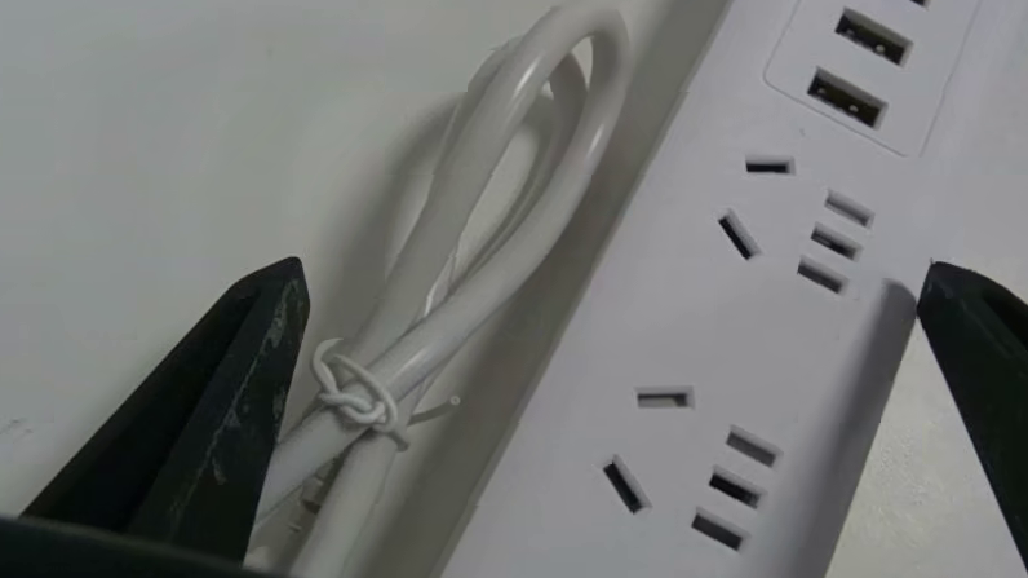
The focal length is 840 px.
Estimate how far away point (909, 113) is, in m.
0.14
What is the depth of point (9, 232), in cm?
14.7
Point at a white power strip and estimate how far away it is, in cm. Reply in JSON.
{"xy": [758, 335], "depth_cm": 12.6}
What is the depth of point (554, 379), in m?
0.12
